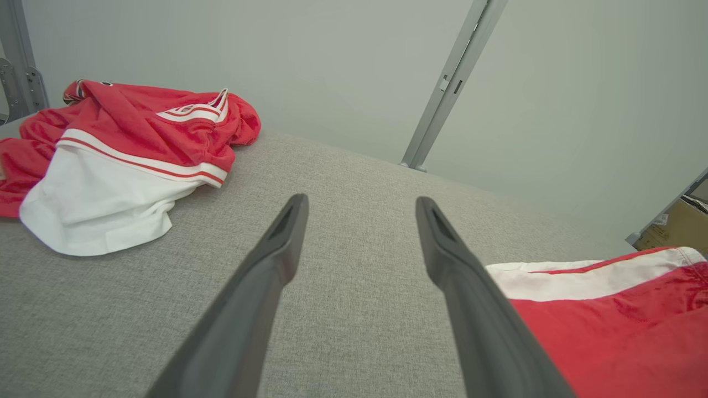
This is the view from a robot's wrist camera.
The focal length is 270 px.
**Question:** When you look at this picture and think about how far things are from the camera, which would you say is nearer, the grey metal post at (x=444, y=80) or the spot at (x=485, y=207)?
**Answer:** The spot at (x=485, y=207).

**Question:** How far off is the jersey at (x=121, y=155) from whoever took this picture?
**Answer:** Around 22.9 cm.

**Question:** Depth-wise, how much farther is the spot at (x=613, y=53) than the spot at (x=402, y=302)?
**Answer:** Around 41.5 cm.

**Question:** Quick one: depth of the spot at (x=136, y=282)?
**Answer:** Around 17.7 cm.

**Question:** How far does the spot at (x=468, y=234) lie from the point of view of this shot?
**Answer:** Around 33.6 cm.

